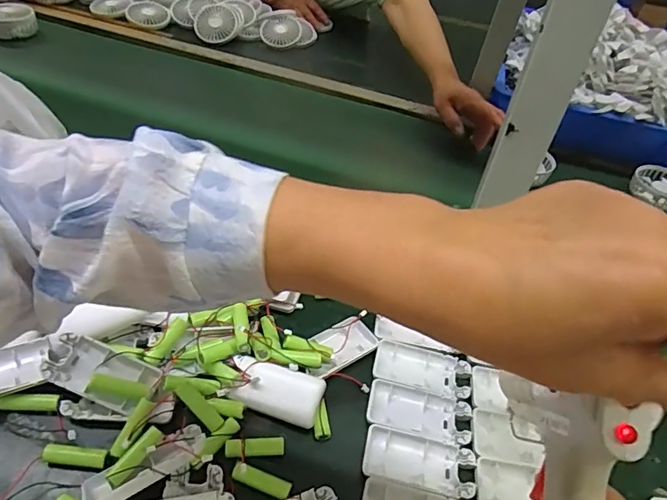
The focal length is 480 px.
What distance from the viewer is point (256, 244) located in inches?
7.96

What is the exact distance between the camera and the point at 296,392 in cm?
43.4

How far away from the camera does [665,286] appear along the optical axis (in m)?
0.16

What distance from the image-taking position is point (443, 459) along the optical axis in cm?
42.3

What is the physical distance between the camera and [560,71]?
1.162 feet

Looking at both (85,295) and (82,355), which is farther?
(82,355)

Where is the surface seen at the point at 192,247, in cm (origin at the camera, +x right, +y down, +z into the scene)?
(-6.0, -0.1, 20.6)

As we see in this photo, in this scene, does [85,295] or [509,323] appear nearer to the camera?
[509,323]

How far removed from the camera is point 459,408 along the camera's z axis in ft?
1.49

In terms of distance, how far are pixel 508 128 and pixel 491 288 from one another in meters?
0.26

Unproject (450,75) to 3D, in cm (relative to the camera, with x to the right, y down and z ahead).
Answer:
(19.5, -29.0, 80.0)

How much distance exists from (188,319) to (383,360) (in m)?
0.20

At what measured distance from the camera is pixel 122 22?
1003 millimetres

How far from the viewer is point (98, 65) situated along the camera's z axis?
96.4 centimetres

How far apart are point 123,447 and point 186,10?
3.143ft

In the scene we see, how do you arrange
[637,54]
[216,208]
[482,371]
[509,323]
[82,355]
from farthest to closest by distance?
[637,54]
[482,371]
[82,355]
[216,208]
[509,323]

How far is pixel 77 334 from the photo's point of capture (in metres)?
0.43

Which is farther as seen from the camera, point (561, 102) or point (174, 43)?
point (174, 43)

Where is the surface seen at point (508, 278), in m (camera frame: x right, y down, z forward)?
(0.063, 0.010, 0.173)

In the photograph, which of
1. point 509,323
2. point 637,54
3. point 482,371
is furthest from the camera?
point 637,54

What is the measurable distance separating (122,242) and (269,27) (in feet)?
3.16

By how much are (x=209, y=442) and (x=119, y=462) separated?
2.83 inches

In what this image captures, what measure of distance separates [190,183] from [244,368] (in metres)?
0.28
